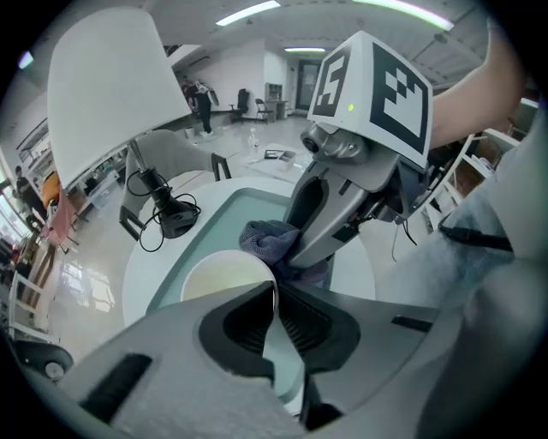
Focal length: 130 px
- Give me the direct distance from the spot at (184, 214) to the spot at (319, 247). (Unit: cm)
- 24.3 cm
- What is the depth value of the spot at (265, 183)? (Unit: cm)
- 33.5 cm
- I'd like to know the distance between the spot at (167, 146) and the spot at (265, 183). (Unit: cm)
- 58.9 cm
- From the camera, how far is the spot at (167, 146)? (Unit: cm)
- 48.5 cm
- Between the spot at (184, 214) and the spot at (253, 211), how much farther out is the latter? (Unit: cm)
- 5.7 cm
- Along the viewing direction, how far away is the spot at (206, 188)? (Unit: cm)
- 32.9 cm
